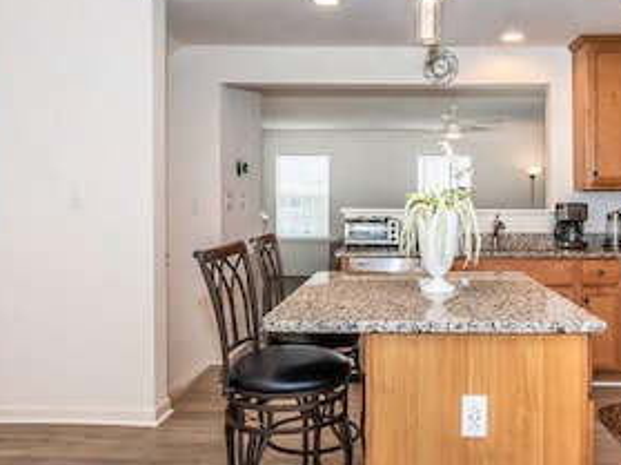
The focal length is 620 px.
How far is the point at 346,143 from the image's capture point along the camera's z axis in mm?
9276

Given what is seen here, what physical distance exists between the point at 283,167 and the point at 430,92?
15.9ft

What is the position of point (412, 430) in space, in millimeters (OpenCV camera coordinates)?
(285, 533, 1671)

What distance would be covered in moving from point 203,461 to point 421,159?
6.74 m

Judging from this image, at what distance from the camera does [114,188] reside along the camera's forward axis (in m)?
3.51

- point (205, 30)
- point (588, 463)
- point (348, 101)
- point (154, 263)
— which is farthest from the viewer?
point (348, 101)

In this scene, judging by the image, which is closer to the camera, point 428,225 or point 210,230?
point 428,225

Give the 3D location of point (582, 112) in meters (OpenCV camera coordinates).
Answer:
(1.90, -0.84, 4.04)

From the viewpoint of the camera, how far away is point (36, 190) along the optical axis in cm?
358

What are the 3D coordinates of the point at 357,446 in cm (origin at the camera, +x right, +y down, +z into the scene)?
(25, 106, 311)

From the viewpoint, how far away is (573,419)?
1590 mm

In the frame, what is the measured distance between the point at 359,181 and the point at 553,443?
25.7 ft

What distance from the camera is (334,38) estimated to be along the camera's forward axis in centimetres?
422

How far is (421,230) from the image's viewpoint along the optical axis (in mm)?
2027

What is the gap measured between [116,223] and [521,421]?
99.8 inches

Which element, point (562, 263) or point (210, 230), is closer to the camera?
point (562, 263)

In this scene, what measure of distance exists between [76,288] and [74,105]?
0.98m

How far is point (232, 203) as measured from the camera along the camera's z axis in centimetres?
482

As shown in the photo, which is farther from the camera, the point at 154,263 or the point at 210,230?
the point at 210,230

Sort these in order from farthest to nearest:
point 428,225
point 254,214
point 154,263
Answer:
point 254,214, point 154,263, point 428,225

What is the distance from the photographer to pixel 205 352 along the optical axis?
15.4 feet

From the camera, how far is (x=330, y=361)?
205 cm

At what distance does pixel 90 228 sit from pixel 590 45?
3.32 meters
